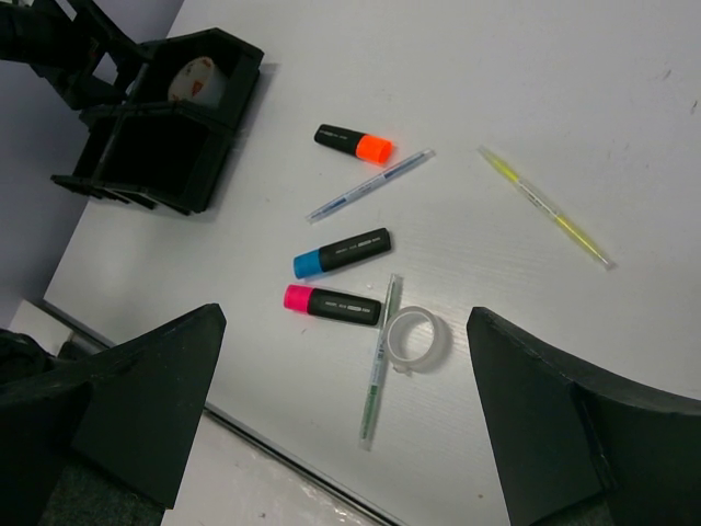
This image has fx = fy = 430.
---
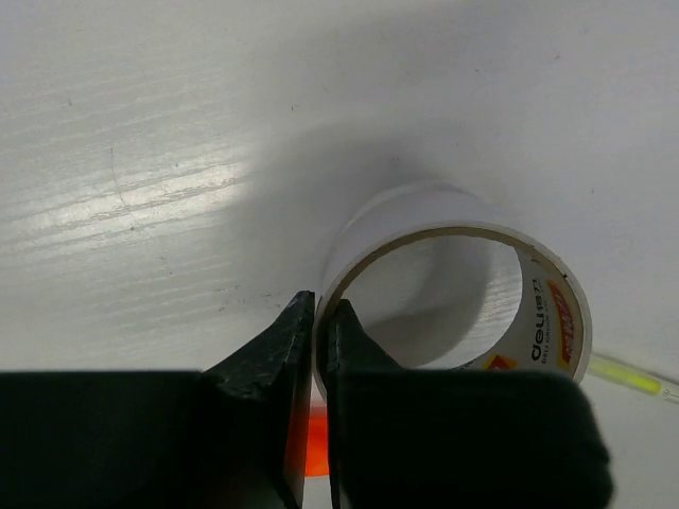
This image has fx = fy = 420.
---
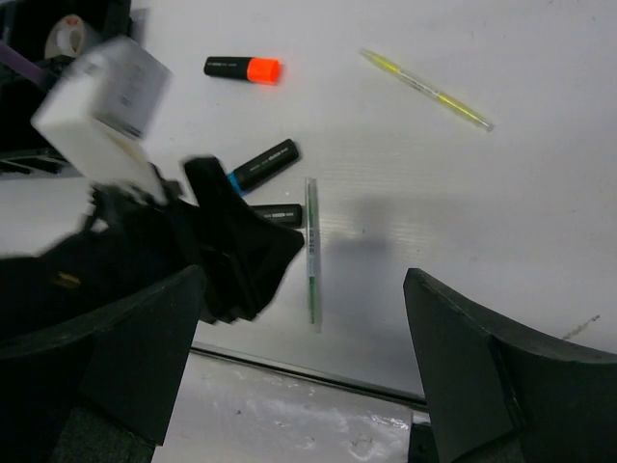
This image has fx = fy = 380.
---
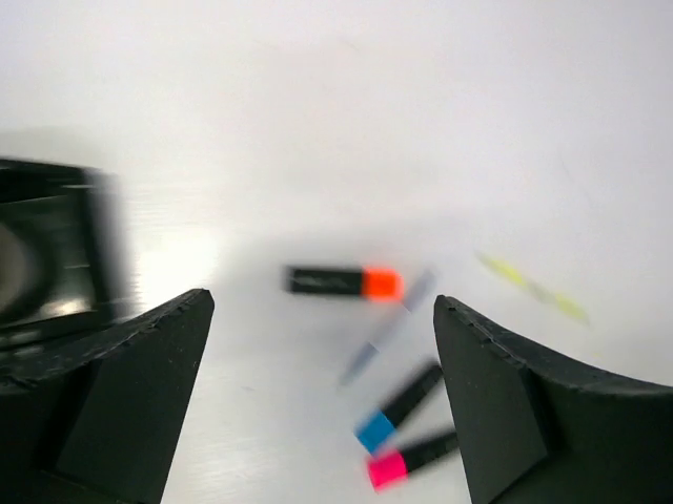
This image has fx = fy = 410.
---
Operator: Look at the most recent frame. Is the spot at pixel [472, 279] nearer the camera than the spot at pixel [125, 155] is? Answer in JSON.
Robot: {"answer": false}
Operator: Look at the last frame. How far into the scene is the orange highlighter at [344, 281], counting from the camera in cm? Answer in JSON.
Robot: {"answer_cm": 37.3}
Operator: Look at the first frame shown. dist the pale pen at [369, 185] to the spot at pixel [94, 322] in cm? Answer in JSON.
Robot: {"answer_cm": 46.9}
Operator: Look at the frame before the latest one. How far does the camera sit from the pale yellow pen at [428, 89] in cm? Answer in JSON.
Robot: {"answer_cm": 34.9}
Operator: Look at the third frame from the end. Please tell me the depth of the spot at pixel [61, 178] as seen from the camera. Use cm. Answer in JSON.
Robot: {"answer_cm": 15.0}
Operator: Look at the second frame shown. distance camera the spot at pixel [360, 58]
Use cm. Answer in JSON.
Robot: {"answer_cm": 15.2}
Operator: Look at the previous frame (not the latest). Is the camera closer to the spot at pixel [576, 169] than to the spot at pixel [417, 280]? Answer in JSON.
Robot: {"answer": false}
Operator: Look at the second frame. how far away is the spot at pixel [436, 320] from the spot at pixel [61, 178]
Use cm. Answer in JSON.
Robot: {"answer_cm": 15.8}
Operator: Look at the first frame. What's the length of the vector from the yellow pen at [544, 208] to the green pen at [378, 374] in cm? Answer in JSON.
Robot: {"answer_cm": 19.7}
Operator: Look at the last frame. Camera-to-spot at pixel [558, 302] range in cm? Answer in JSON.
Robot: {"answer_cm": 44.7}
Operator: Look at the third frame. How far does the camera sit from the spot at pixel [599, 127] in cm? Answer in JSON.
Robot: {"answer_cm": 29.3}
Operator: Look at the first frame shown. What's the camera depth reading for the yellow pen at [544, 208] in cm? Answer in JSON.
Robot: {"answer_cm": 35.0}
